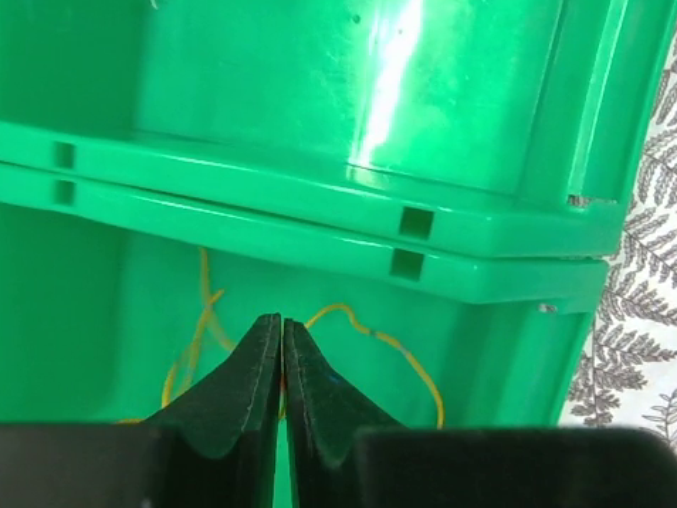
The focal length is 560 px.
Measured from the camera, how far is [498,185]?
19.3 cm

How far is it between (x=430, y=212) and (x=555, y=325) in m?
0.061

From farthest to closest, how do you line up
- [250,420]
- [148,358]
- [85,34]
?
[148,358]
[85,34]
[250,420]

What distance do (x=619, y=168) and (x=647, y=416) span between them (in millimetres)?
98

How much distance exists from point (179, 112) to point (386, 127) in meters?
0.078

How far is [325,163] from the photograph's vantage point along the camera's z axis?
19.7 centimetres

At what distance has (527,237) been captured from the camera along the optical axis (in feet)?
0.425

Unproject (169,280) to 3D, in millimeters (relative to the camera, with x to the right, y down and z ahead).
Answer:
(-69, 11, 221)

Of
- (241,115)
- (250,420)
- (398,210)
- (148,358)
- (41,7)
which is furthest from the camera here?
(148,358)

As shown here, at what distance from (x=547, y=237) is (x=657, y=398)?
0.105 m

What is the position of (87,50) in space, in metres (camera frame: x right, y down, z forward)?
(-0.081, -0.065, 0.172)

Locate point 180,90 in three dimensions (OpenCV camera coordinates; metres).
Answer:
(-0.059, -0.061, 0.205)

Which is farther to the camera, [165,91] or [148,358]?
[148,358]

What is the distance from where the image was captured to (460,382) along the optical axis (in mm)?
202

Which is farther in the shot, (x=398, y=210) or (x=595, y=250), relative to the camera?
(x=595, y=250)

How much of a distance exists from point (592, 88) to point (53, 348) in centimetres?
18.4

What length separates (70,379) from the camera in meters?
0.201

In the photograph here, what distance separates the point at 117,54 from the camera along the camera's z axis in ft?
0.619

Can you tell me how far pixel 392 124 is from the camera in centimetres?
19.6

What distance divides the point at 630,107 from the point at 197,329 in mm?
166

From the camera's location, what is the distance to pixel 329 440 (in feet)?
0.232

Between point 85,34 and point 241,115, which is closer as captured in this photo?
point 85,34

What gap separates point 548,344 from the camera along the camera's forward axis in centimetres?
16.1
